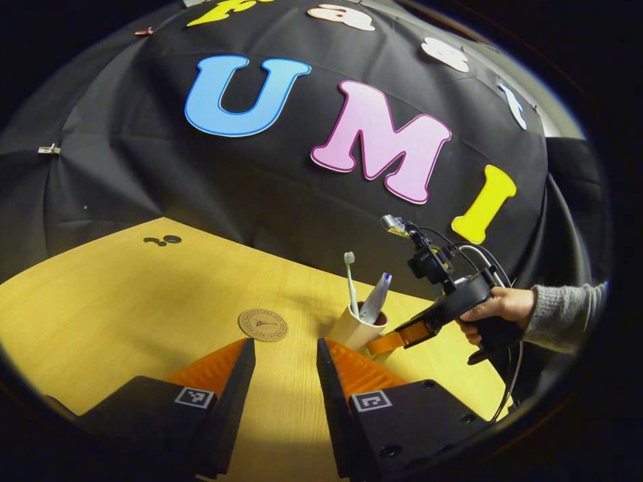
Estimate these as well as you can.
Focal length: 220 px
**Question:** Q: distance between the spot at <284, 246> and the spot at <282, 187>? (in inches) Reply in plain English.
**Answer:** The real-world distance between the spot at <284, 246> and the spot at <282, 187> is approximately 7.9 in.

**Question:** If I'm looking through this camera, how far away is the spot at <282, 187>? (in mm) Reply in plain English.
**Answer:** The spot at <282, 187> appears at a camera distance of 545 mm.

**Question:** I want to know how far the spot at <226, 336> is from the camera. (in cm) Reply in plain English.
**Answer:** The spot at <226, 336> lies at roughly 27.9 cm from the camera.

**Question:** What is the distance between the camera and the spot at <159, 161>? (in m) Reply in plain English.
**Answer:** Seen from the camera, the spot at <159, 161> lies at a depth of 0.461 m.

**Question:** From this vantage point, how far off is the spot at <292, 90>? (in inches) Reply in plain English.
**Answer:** The estimated depth of the spot at <292, 90> from the camera is 16.7 in.

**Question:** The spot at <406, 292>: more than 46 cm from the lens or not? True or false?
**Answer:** true

